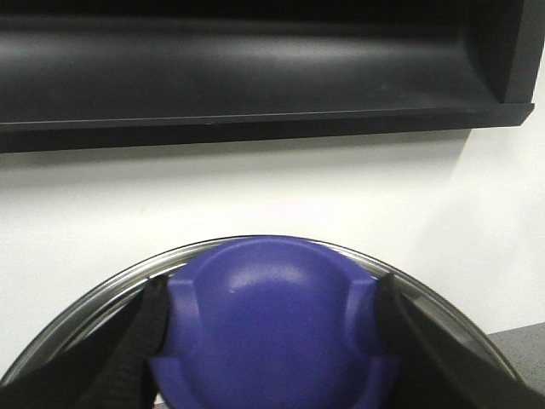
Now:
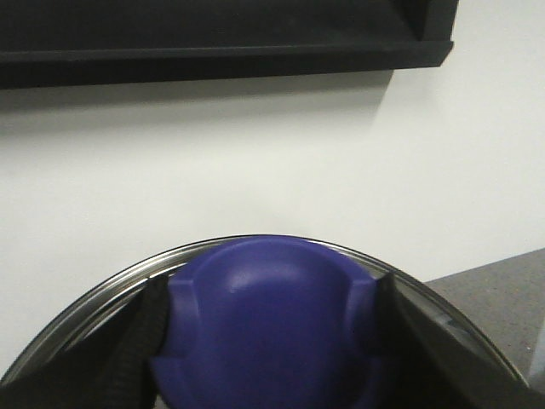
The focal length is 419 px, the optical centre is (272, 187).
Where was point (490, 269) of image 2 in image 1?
out of view
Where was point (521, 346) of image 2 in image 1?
out of view
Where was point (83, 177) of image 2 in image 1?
[197, 214]
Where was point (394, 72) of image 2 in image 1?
[474, 129]
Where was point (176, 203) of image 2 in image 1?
hidden
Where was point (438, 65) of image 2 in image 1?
[519, 124]
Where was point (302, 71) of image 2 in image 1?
[392, 130]
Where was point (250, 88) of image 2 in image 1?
[340, 141]
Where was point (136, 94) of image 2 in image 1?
[245, 146]
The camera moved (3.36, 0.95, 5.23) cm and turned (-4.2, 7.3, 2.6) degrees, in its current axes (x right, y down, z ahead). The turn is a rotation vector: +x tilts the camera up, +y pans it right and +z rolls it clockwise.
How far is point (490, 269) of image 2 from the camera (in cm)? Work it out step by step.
Same point in image 1: out of view, so can't triangulate
Estimated depth ≈ 60.3 cm
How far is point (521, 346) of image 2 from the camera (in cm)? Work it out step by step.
Same point in image 1: out of view, so can't triangulate
Estimated depth ≈ 47.3 cm
